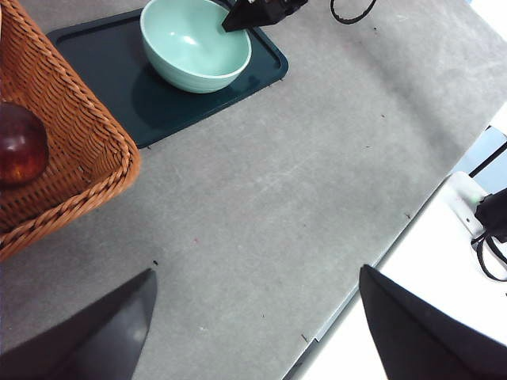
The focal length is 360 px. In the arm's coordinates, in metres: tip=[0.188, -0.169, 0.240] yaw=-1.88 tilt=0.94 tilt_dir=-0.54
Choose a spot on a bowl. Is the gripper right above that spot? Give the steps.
Bowl: pixel (194, 43)
Spot straight below the gripper: (181, 357)
Error right in the image ≈ -0.026 m (as if seen from straight overhead; perspective puts the point's pixel right of the landing spot)
Error up in the image ≈ 0.353 m
Image right, in the arm's axes = (cos(yaw), sin(yaw)) = (cos(-1.88), sin(-1.88)) = (-0.304, -0.953)
Image up, in the arm's axes = (-sin(yaw), cos(yaw)) = (0.953, -0.304)
Move = error right × image right + error up × image up = -0.026 × (-0.304, -0.953) + 0.353 × (0.953, -0.304) = (0.344, -0.083) m
Target = tip + move = (0.188, -0.169) + (0.344, -0.083) = (0.532, -0.252) m
Distance to move = √(0.344² + (-0.083)²) = 0.354 m
Lined up (within 0.02 m)? 0.354 ≥ 0.02, so no
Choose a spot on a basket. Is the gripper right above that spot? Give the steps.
Basket: pixel (78, 151)
Spot straight below the gripper: (181, 357)
Error right in the image ≈ -0.114 m
Error up in the image ≈ 0.163 m
Image right, in the arm's axes = (cos(yaw), sin(yaw)) = (cos(-1.88), sin(-1.88)) = (-0.304, -0.953)
Image up, in the arm's axes = (-sin(yaw), cos(yaw)) = (0.953, -0.304)
Move = error right × image right + error up × image up = -0.114 × (-0.304, -0.953) + 0.163 × (0.953, -0.304) = (0.190, 0.059) m
Target = tip + move = (0.188, -0.169) + (0.190, 0.059) = (0.378, -0.110) m
Distance to move = √(0.190² + 0.059²) = 0.199 m
Lined up (within 0.02 m)? 0.199 ≥ 0.02, so no
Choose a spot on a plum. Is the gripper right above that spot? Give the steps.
Plum: pixel (20, 144)
Spot straight below the gripper: (181, 357)
Error right in the image ≈ -0.143 m
Error up in the image ≈ 0.132 m
Image right, in the arm's axes = (cos(yaw), sin(yaw)) = (cos(-1.88), sin(-1.88)) = (-0.304, -0.953)
Image up, in the arm's axes = (-sin(yaw), cos(yaw)) = (0.953, -0.304)
Move = error right × image right + error up × image up = -0.143 × (-0.304, -0.953) + 0.132 × (0.953, -0.304) = (0.169, 0.096) m
Target = tip + move = (0.188, -0.169) + (0.169, 0.096) = (0.357, -0.073) m
Distance to move = √(0.169² + 0.096²) = 0.194 m
Lined up (within 0.02 m)? 0.194 ≥ 0.02, so no
